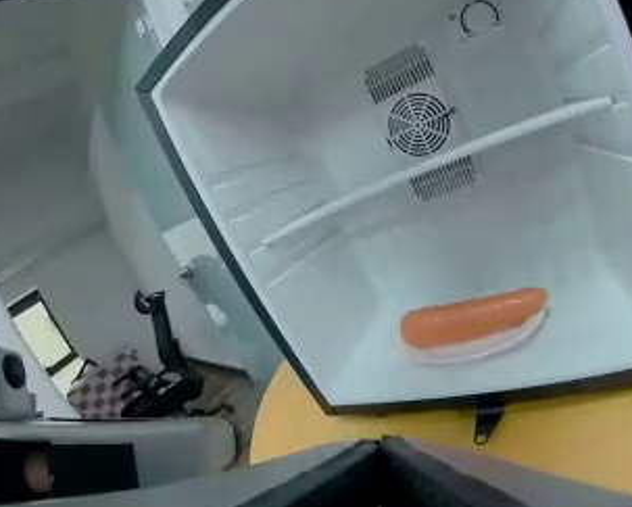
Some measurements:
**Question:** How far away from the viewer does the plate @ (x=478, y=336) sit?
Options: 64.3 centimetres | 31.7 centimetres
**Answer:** 31.7 centimetres

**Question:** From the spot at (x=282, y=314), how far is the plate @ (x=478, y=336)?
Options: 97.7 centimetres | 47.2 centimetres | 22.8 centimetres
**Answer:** 22.8 centimetres

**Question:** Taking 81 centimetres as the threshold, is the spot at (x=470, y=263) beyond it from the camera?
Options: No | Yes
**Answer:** No

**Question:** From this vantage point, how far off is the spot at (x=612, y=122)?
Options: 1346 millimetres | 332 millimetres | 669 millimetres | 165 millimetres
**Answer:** 165 millimetres

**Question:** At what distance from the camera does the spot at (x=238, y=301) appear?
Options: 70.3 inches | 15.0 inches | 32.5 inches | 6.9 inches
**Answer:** 70.3 inches

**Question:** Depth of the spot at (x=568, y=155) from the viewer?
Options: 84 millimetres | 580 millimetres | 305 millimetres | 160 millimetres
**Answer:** 305 millimetres

